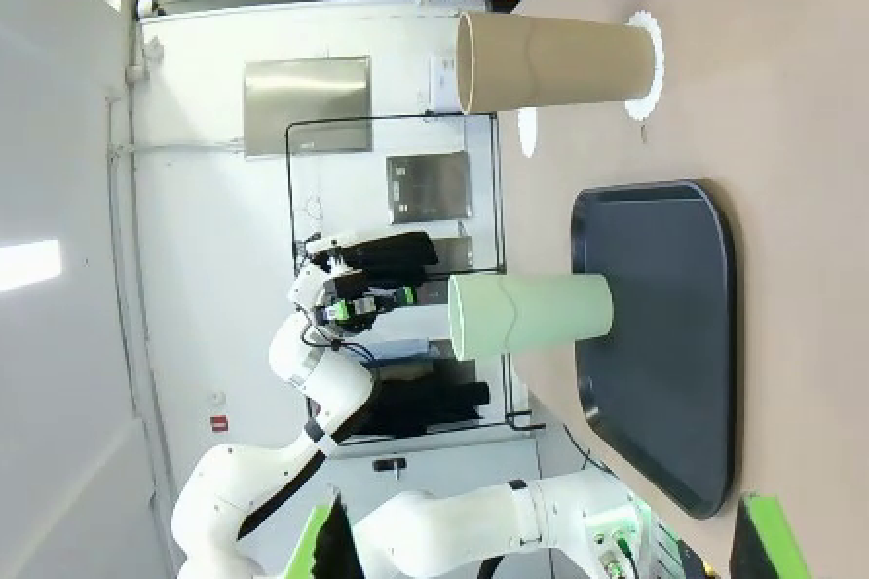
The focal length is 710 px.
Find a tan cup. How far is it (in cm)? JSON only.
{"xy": [519, 63], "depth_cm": 53.3}
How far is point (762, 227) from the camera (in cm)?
43.8
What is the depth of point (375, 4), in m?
4.07
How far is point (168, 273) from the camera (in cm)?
390.7
